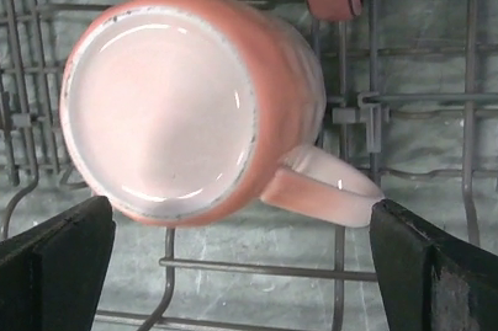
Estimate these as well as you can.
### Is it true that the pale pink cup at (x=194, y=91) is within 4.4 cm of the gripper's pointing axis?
Yes

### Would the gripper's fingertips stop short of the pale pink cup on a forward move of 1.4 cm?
Yes

